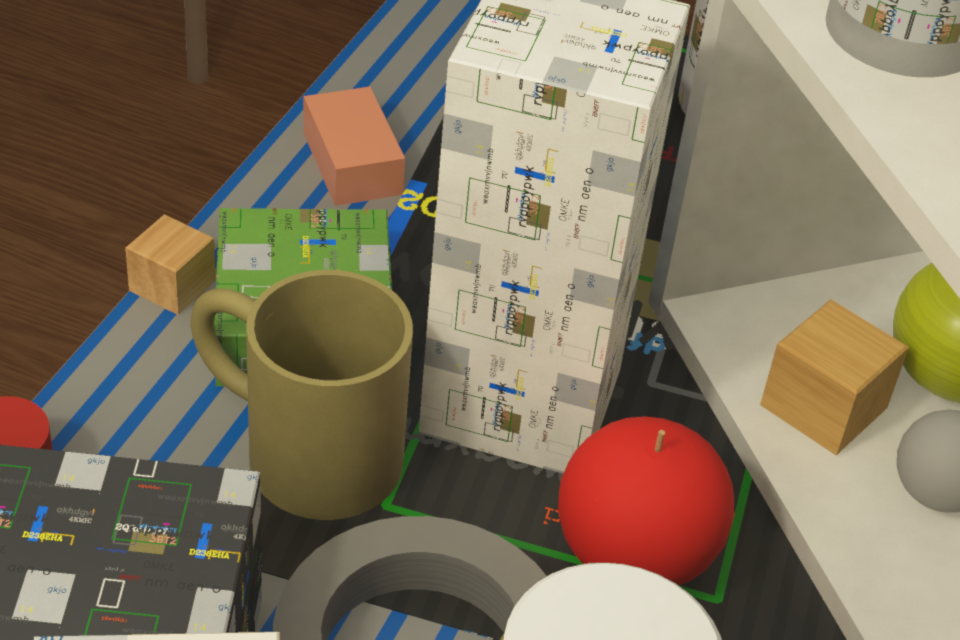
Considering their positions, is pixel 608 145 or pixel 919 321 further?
pixel 919 321

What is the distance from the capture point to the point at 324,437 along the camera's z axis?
0.683 meters

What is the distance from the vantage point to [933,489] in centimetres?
70.9

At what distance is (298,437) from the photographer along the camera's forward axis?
68.6cm

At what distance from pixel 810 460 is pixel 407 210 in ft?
0.791

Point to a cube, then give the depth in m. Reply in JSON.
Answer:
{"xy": [833, 376], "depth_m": 0.728}

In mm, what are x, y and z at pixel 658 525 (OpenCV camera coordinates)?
(68, 78, 662)

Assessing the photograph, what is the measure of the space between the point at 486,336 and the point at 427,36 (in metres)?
0.316

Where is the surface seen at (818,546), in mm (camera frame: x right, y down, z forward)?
(139, 93, 714)

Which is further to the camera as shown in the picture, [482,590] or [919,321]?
[919,321]

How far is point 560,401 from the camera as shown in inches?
28.23

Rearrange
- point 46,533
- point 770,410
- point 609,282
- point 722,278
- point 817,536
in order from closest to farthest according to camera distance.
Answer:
point 46,533 < point 609,282 < point 817,536 < point 770,410 < point 722,278

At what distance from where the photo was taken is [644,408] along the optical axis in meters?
0.778

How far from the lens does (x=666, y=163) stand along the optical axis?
906mm

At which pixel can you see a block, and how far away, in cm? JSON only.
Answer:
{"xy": [353, 146], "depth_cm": 86.0}

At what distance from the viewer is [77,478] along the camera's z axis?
62.4 cm

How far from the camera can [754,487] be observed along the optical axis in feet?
2.460

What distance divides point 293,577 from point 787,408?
0.759 ft

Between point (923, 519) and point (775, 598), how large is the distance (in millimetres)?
75
